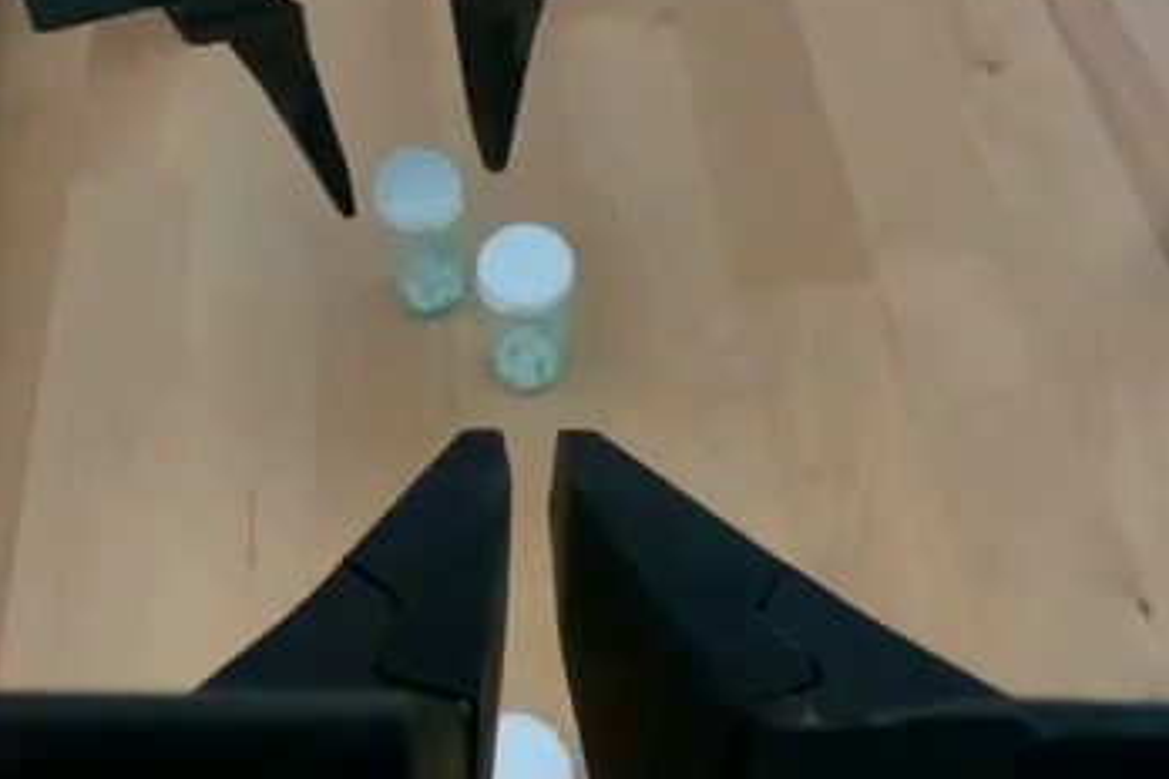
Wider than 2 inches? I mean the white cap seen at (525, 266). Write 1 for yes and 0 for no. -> 0
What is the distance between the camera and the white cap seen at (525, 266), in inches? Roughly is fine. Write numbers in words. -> twelve inches
